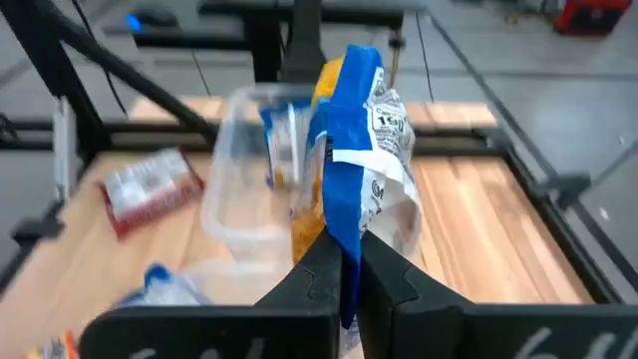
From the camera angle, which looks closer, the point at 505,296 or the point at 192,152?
the point at 505,296

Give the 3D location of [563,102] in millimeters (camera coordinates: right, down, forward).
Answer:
(1894, -608, 2438)

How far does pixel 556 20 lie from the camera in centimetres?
345.1

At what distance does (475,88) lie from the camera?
254.1 cm

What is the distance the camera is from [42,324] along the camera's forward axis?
35.9 cm

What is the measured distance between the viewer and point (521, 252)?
0.450 m

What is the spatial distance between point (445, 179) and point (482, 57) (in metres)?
2.954

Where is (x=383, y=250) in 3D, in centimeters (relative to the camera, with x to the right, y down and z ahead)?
(1.7, 1.8, 8.3)

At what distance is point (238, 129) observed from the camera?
412mm

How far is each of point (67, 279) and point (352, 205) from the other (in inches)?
17.94

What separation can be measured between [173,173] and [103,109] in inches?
9.84

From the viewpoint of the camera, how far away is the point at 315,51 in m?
0.464

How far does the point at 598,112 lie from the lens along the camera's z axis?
2.353 metres

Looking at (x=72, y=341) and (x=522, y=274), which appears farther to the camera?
(x=522, y=274)

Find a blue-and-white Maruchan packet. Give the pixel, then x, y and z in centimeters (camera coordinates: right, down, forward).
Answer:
[360,150], at (1.4, -1.0, 10.4)

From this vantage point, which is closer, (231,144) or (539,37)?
(231,144)

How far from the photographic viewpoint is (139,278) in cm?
40.1
